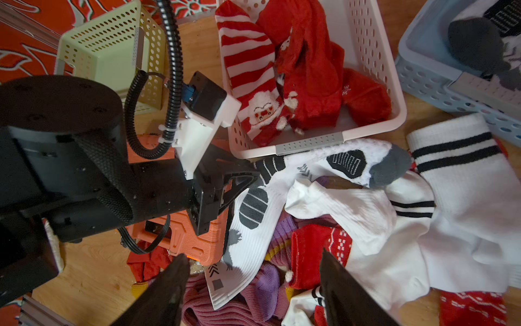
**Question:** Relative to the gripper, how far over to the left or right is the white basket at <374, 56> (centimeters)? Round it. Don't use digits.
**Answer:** right: fifteen centimetres

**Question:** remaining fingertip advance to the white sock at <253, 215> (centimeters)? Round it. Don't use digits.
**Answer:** fifteen centimetres

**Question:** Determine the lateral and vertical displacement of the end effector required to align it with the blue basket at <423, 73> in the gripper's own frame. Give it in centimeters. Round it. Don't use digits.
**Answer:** right: nineteen centimetres, up: eight centimetres

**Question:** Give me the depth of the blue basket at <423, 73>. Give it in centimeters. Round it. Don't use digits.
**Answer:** twenty-one centimetres

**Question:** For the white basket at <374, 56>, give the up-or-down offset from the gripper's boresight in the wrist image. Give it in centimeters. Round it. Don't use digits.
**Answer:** up: nine centimetres

